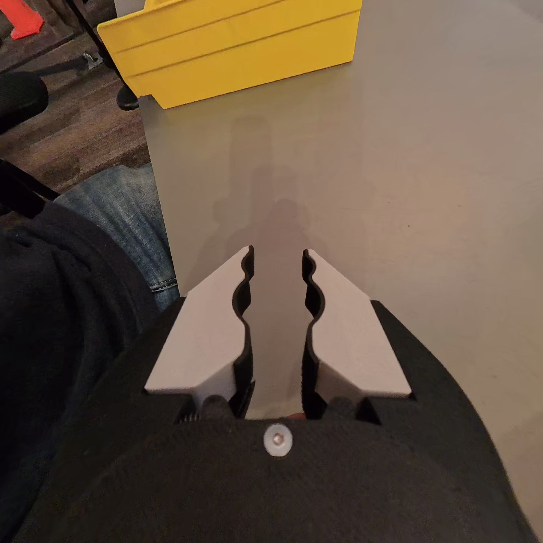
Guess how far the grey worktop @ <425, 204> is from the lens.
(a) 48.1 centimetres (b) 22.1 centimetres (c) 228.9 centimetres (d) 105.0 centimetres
b

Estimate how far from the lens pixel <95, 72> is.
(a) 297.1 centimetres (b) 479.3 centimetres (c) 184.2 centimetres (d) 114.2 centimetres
c

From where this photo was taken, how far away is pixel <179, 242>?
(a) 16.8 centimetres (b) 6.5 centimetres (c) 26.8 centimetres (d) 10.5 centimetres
c

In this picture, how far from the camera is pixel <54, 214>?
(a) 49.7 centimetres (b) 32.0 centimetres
b

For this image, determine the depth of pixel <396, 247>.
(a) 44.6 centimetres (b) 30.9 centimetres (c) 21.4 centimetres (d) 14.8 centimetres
c

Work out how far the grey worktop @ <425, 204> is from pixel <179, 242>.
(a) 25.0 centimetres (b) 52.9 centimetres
a

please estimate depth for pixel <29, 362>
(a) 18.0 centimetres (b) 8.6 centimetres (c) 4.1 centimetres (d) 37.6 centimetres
a

